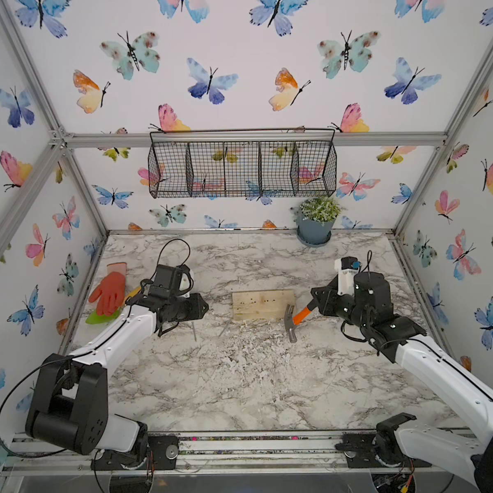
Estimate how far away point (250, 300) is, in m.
0.990
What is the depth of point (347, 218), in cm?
124.4
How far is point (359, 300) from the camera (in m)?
0.636
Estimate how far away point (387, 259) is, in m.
1.148
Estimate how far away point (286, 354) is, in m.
0.917
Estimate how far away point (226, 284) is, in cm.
107.3
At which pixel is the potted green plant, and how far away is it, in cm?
(318, 215), 109.1 cm
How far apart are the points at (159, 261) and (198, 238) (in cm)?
51.6
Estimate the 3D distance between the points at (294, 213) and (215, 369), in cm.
67.2
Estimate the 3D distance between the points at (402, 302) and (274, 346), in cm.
46.4
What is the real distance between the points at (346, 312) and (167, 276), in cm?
41.0
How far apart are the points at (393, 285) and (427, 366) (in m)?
0.610
